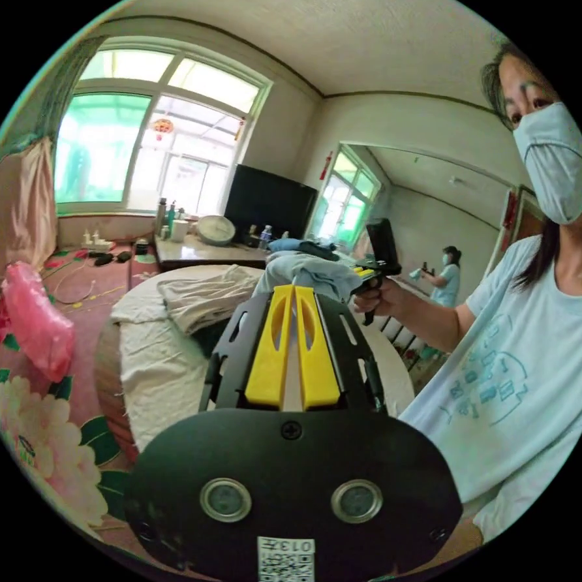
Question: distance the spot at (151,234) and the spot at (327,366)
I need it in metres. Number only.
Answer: 1.666

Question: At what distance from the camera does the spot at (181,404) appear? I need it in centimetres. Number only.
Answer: 34.0

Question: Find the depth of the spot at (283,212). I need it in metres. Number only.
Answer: 1.645

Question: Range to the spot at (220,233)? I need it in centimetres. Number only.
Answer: 138.2

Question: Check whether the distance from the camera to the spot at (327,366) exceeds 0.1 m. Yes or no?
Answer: no

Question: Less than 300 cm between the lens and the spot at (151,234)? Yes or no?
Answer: yes

